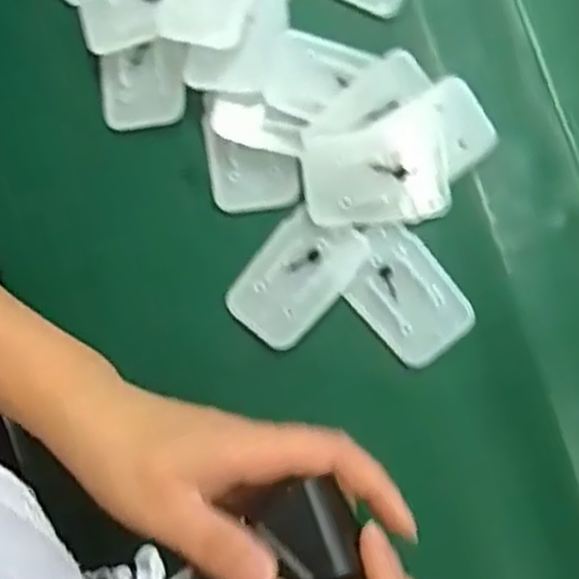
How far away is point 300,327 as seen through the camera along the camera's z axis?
0.374 m

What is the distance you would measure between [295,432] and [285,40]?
0.200 m

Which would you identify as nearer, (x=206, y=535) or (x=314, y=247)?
(x=206, y=535)

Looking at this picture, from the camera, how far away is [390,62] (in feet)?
1.273

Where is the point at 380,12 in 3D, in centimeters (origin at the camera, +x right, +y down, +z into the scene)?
(4.8, -14.4, 41.4)

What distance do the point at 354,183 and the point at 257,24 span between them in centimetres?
9.6

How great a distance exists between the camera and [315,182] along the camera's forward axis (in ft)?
1.259

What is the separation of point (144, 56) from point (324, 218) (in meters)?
0.131

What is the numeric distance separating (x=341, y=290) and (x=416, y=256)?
0.040m

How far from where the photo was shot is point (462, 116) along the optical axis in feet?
1.254

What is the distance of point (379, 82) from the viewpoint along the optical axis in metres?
0.387

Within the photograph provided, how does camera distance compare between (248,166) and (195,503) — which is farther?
(248,166)

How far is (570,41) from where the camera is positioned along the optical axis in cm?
43.4

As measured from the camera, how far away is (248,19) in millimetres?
402

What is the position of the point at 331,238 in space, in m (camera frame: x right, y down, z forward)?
(0.021, -0.025, 0.382)

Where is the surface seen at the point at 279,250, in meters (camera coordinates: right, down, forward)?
(-0.004, -0.019, 0.385)

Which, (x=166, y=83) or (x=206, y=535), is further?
(x=166, y=83)

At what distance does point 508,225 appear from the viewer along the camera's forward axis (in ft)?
1.263

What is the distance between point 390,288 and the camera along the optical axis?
37.8 centimetres

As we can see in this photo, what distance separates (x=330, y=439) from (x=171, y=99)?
0.657 ft

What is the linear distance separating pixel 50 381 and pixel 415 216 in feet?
0.607
